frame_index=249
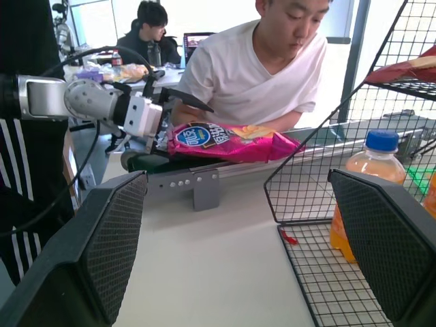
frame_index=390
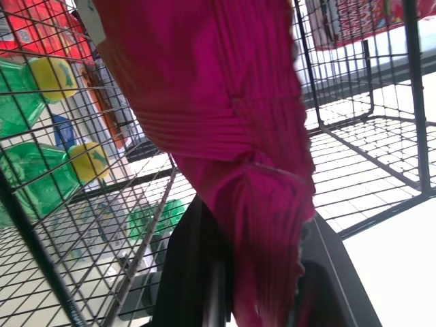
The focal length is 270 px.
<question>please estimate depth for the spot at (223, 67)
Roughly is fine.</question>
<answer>Approx. 6 cm.</answer>
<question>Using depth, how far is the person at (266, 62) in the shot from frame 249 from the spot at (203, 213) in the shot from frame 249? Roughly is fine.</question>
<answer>Approx. 56 cm.</answer>
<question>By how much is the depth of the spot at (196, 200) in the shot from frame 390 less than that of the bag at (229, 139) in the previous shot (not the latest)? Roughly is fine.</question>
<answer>33 cm.</answer>
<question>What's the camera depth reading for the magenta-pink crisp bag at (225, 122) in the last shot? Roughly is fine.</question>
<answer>Approx. 6 cm.</answer>
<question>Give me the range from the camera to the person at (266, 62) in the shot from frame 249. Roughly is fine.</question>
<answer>Approx. 79 cm.</answer>
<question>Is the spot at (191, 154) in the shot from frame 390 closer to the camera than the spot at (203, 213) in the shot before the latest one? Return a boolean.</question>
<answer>True</answer>
